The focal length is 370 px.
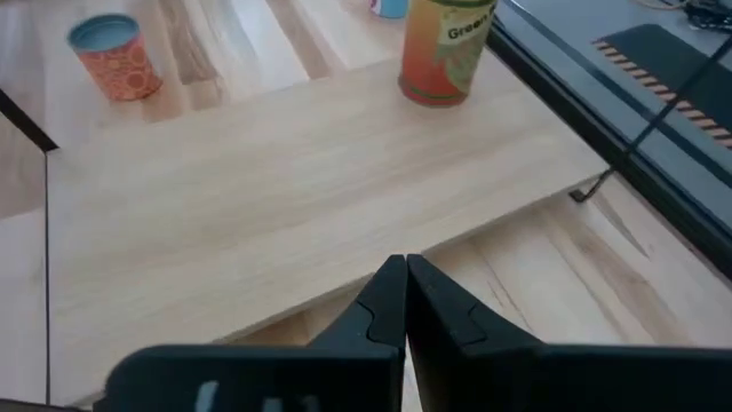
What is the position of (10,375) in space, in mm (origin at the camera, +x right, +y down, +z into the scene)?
(-231, 107, 237)

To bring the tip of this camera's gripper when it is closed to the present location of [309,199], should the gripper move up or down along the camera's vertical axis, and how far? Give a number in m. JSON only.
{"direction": "up", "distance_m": 0.025}

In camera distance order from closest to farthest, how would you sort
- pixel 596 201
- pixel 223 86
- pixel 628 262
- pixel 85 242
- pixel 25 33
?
pixel 85 242, pixel 628 262, pixel 596 201, pixel 223 86, pixel 25 33

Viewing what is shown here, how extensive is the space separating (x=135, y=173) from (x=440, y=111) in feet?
0.830

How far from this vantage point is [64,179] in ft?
0.898

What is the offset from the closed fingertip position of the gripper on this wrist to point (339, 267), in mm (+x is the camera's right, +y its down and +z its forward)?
(-31, 20, 134)

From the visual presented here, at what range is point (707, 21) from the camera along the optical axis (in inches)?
90.39

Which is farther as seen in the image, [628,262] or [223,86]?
[223,86]

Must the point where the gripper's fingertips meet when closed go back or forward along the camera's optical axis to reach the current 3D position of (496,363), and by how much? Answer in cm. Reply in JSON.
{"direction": "back", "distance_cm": 6.3}

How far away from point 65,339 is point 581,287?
34.5 centimetres

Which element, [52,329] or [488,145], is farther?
[488,145]

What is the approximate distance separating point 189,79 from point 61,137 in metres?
0.134

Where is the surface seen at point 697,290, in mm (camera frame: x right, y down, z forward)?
(253, 63, 285)

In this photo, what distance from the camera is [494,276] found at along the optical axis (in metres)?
0.288

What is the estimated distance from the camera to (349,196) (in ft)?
0.904

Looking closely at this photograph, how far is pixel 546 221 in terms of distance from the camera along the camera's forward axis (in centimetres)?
31.8

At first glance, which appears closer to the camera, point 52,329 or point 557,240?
point 52,329

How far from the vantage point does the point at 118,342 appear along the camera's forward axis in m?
0.212

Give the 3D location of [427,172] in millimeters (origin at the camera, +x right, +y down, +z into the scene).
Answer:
(44, -28, 291)

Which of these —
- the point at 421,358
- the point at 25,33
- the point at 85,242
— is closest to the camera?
the point at 421,358

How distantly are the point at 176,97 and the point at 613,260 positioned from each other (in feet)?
1.449

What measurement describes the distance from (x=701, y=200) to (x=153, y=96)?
20.98 inches

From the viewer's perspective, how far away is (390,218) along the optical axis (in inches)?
10.47

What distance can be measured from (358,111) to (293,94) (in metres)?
0.063

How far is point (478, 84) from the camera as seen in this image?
35.4cm

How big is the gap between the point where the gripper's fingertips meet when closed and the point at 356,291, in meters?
0.174

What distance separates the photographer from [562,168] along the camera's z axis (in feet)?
0.978
